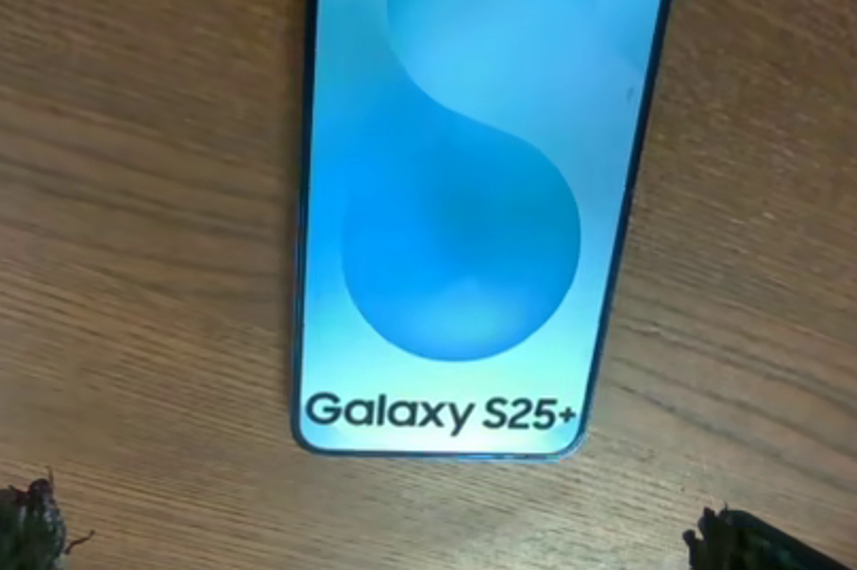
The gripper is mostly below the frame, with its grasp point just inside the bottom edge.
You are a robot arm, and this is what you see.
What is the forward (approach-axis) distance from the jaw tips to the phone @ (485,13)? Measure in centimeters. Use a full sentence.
In the pointing direction, the distance still to close between the jaws and the phone @ (485,13) is 8.6 centimeters.
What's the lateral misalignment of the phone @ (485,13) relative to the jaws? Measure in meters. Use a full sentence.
Compared with the fingertips, the phone @ (485,13) sits off to the side by 0.021 meters right.
